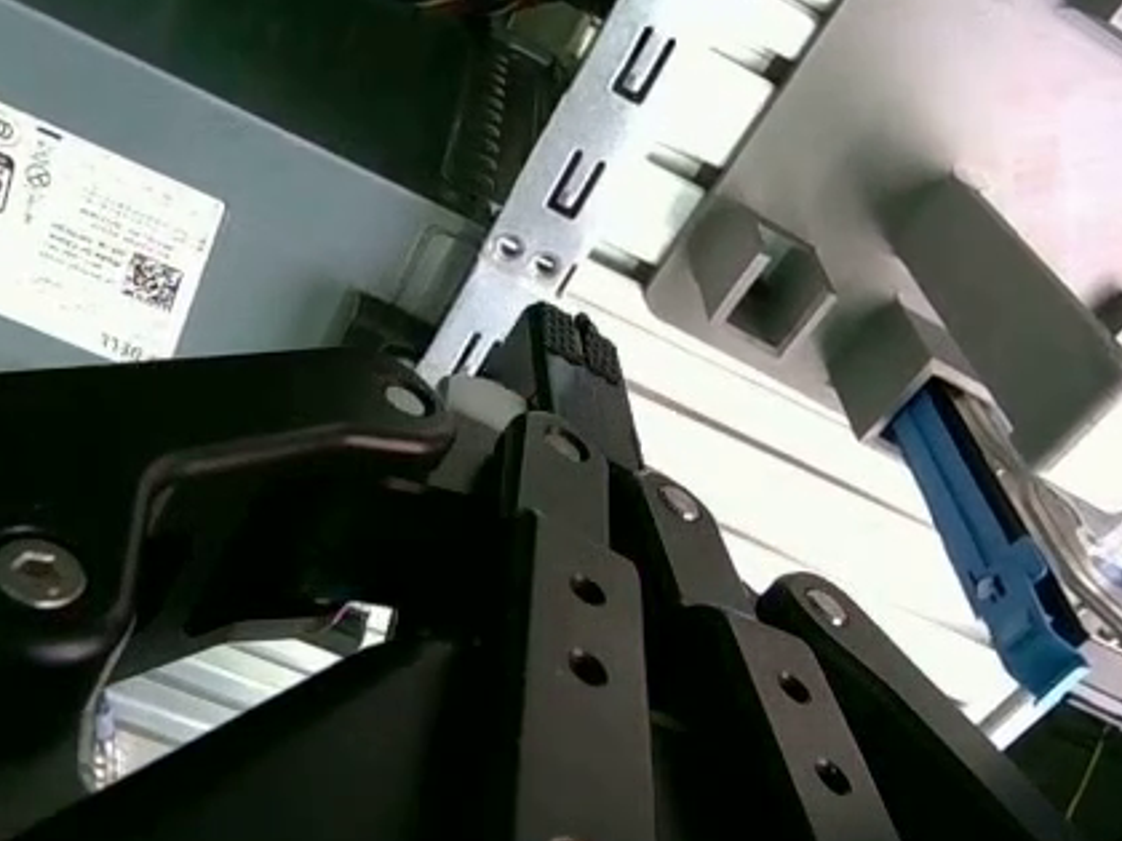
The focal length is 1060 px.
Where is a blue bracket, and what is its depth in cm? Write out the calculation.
Location: (1005, 575)
Edges: (953, 566), (1024, 529)
Apparent size = sqrt((1024 - 953)**2 + (566 - 529)**2) = 80 px
True size ~ 2.1 cm
Distance = focal length * true size / apparent size = 1060 * 2.1 / 80 = 27.8 cm
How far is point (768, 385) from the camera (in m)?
0.396
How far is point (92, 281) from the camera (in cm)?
20.6
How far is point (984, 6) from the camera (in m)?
0.315
